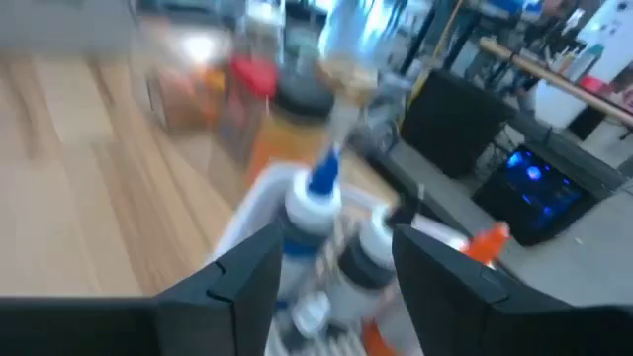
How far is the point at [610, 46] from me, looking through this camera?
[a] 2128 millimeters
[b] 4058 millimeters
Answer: a
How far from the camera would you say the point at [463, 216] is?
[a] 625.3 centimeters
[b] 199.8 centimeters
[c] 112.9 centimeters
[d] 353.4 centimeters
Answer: b
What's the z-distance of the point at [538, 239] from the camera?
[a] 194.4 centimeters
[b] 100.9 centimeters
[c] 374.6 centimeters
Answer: a
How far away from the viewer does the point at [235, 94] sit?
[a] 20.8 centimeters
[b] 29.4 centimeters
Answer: b
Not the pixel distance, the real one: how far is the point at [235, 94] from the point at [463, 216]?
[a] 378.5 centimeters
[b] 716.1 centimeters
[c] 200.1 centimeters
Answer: c
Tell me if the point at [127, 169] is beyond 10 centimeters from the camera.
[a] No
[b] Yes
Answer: b
